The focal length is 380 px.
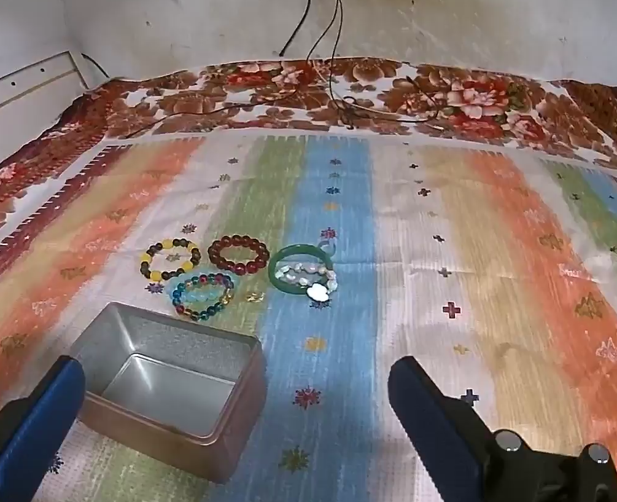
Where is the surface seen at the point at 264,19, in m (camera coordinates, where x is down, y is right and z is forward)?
(-0.727, -0.106, 1.026)

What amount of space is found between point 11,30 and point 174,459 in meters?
1.367

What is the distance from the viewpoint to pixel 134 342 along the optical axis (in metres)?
0.315

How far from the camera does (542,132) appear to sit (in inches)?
32.36

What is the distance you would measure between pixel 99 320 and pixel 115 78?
48.46 inches

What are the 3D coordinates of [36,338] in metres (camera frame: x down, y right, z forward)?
(0.097, -0.292, 0.325)

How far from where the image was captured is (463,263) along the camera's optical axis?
17.14 inches

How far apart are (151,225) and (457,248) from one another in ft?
1.383

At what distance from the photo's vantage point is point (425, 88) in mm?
924

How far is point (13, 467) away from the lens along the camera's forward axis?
5.2 cm

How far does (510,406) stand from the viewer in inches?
10.81

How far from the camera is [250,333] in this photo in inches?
14.23

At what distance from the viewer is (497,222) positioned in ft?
1.651

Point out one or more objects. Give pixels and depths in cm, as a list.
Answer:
- striped sheet (516, 290): 39.8 cm

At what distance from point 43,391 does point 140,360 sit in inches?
10.61

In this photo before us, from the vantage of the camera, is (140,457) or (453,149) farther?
(453,149)

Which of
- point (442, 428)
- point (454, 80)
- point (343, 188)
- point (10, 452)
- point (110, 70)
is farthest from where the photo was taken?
point (110, 70)

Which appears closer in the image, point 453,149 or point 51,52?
point 453,149
